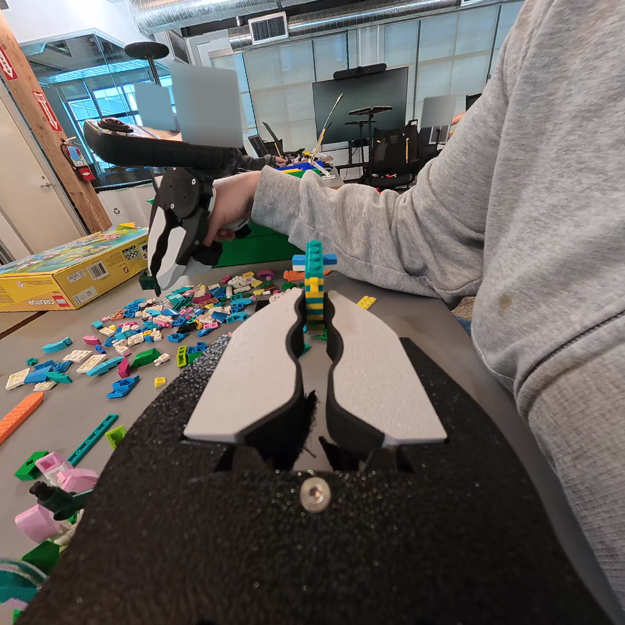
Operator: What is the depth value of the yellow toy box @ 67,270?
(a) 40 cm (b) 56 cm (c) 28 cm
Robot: a
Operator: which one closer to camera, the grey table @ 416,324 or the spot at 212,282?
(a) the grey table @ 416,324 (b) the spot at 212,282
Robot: a
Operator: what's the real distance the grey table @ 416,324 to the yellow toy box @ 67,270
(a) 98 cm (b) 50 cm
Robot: b
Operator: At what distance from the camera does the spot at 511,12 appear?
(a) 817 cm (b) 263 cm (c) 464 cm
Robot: c
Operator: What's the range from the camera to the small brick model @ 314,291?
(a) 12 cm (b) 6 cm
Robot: a
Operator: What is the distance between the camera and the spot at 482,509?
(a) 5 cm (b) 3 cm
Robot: a
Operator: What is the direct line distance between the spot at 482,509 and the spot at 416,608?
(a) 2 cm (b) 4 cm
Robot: a
